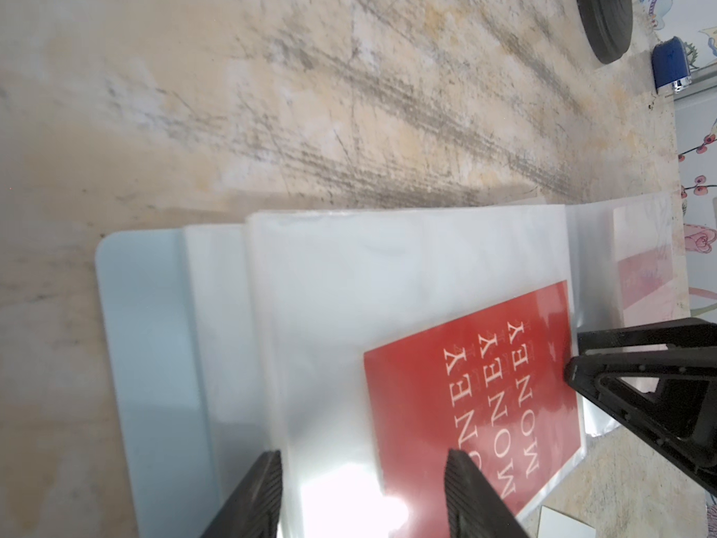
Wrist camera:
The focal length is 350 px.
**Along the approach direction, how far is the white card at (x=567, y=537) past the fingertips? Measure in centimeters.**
6.4 centimeters

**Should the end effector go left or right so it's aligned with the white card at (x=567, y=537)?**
Right

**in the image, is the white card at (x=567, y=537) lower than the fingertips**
Yes

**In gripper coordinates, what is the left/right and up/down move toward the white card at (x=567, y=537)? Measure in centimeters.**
12.6 centimeters to the right, 15.0 centimeters down

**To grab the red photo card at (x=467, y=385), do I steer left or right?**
Right

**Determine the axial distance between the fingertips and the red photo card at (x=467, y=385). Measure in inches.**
1.6 inches

